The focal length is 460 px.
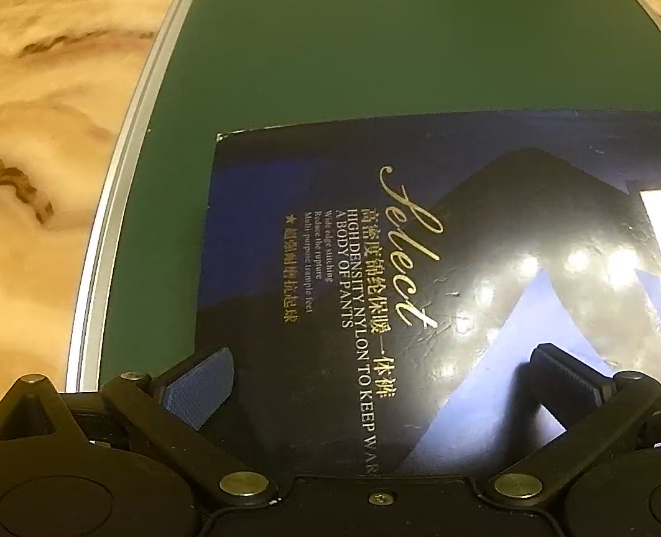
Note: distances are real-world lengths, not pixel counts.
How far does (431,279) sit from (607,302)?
6.6 cm

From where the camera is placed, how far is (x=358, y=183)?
179 millimetres

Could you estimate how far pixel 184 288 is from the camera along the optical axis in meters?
0.227

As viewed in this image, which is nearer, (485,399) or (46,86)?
(485,399)

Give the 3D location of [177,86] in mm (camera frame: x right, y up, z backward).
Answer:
(-107, 121, -288)

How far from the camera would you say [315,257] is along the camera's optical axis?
0.167 metres

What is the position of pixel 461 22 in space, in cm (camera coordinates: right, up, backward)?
(11.0, 21.3, -35.2)

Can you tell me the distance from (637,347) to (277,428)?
12.6 centimetres

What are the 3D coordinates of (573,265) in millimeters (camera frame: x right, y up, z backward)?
(88, 0, -154)

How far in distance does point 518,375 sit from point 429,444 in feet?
0.121

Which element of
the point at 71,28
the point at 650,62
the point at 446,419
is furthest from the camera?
the point at 650,62

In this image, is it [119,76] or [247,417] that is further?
[119,76]

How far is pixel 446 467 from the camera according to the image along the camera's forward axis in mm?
128

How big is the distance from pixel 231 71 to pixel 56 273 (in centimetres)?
17.7

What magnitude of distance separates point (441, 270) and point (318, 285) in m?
0.043

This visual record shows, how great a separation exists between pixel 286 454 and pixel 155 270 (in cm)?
13.4

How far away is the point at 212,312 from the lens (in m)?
0.162

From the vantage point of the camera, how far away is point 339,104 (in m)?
0.290

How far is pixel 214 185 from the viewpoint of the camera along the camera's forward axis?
18.8 cm

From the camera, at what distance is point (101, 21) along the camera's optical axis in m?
0.338

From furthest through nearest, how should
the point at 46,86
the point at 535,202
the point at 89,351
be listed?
1. the point at 46,86
2. the point at 89,351
3. the point at 535,202

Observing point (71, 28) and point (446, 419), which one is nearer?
point (446, 419)

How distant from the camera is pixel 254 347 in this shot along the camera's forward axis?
154 mm
